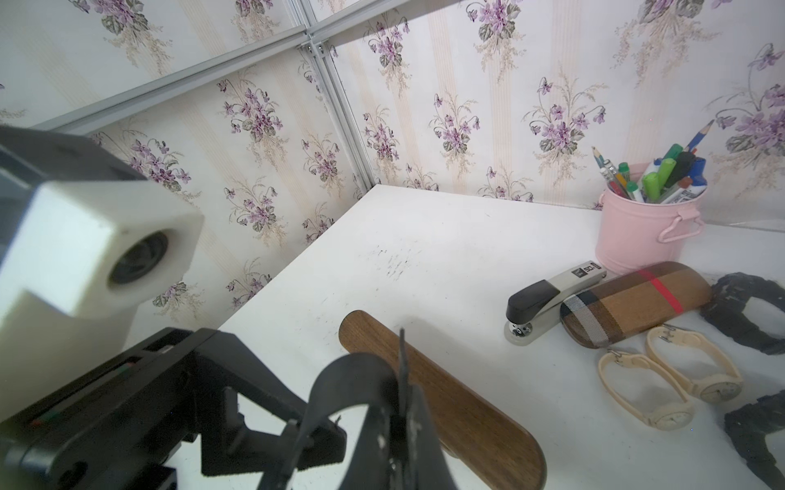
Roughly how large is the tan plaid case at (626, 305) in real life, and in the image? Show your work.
Real size ≈ 16.0 cm
Edge pixels: (566, 329), (700, 276)
Size in the image = sqrt((700 - 566)^2 + (329 - 276)^2) = 144 px
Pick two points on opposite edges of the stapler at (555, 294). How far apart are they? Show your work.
Real size ≈ 14.8 cm
Edge pixels: (504, 331), (598, 264)
Size in the image = sqrt((598 - 504)^2 + (331 - 264)^2) = 115 px
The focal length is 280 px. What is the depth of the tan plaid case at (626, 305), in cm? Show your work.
Distance from the camera = focal length * real size / size in the image = 280 * 16.0 / 144 = 31.1 cm
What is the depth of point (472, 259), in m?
0.495
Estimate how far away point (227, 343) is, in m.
0.137
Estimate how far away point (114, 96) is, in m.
0.436
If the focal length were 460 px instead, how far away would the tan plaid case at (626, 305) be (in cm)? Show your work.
Distance from the camera = focal length * real size / size in the image = 460 * 16.0 / 144 = 51.1 cm
